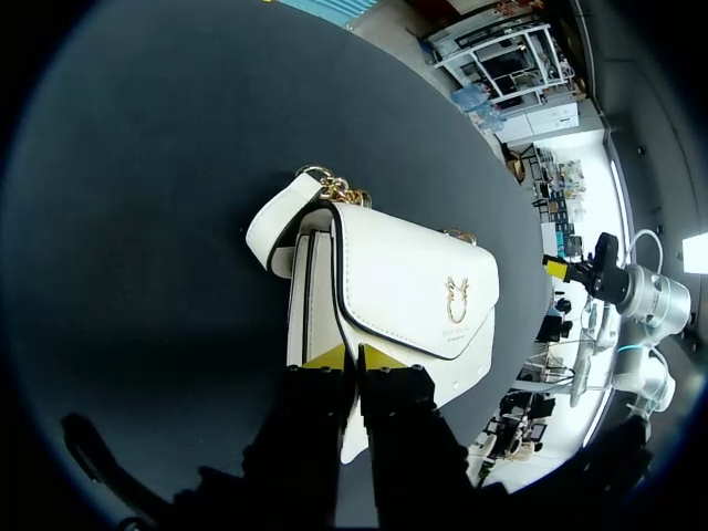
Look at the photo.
Which of the point at x=502, y=295 and the point at x=285, y=320 is at the greater distance from the camera?
=> point at x=502, y=295
Which of the point at x=242, y=336 and the point at x=465, y=214 is at the greater distance from the camera?
=> point at x=465, y=214
Which of the point at x=225, y=93 and the point at x=534, y=184 is at the greater distance from the camera?
=> point at x=534, y=184
Guess how far the point at x=215, y=305 is from the lens. I need it in inches. A rough figure will do.
=> 4
